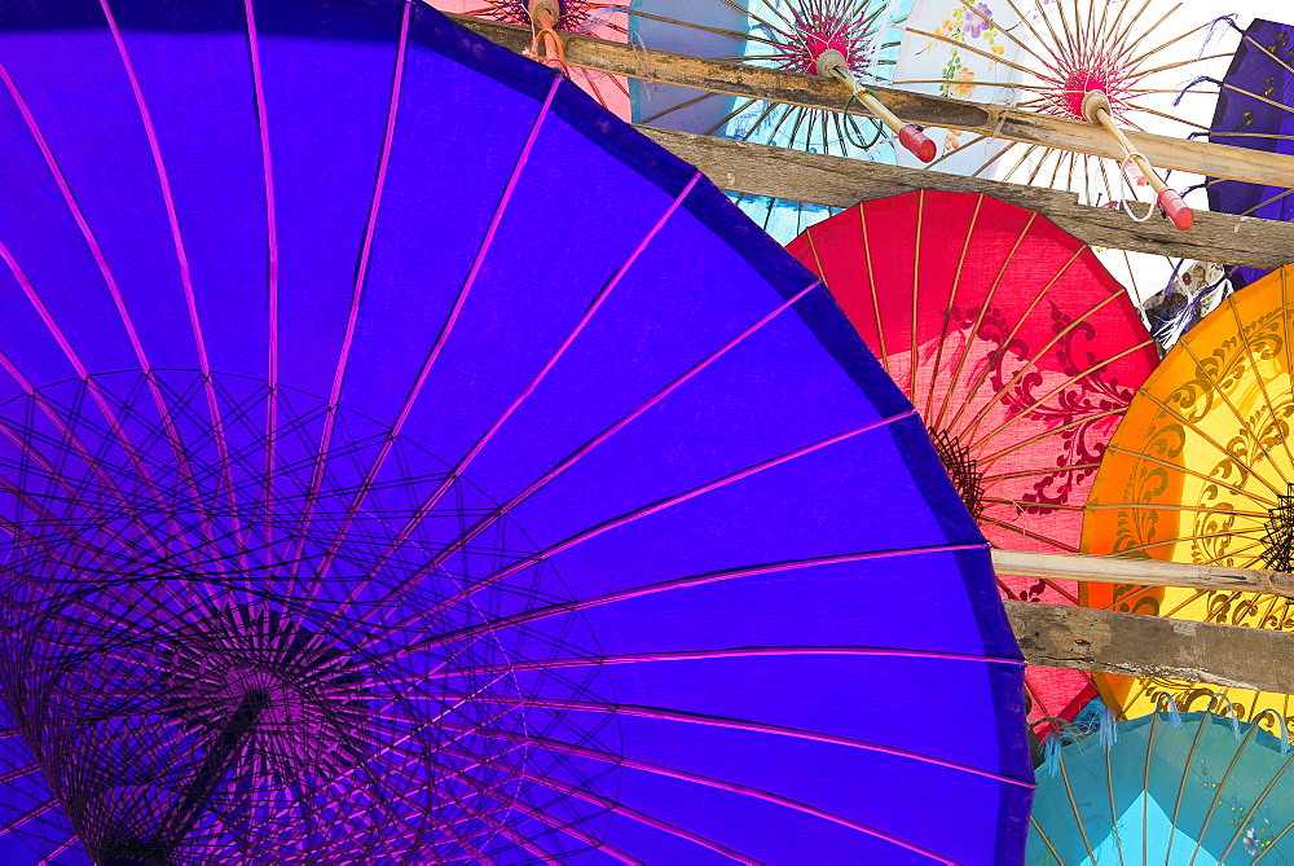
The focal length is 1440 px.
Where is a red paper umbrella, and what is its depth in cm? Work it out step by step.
Pixel: (995, 363)
Edges: (918, 192), (1092, 693)
Span in the image = sqrt((1092 - 918)^2 + (693 - 192)^2) = 530 px
Actual span: about 75.8 cm
Distance = focal length * actual span / span in the image = 1440 * 75.8 / 530 = 205.9 cm
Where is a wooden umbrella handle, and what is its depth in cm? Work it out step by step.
Pixel: (1143, 165)
Edges: (1087, 92), (1189, 227)
Span in the image = sqrt((1189 - 1087)^2 + (227 - 92)^2) = 169 px
Actual span: about 21.6 cm
Distance = focal length * actual span / span in the image = 1440 * 21.6 / 169 = 184.0 cm
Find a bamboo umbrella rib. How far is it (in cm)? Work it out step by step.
Pixel: (951, 304)
Edges: (925, 416), (977, 196)
Span in the image = sqrt((977 - 925)^2 + (416 - 196)^2) = 226 px
Actual span: about 32.2 cm
Distance = focal length * actual span / span in the image = 1440 * 32.2 / 226 = 205.2 cm
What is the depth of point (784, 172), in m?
2.015
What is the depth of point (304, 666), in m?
1.251
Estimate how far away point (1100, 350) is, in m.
2.070
